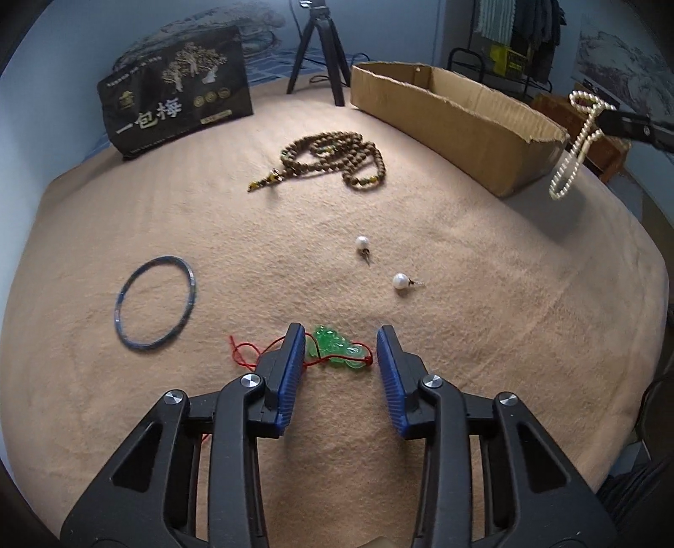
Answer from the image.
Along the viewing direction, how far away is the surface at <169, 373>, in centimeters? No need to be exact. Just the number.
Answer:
11
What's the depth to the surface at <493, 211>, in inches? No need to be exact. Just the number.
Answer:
7
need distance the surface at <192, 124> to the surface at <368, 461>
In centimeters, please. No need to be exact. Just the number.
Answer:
43
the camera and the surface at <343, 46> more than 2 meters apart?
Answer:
no
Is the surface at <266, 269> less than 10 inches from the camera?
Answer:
yes
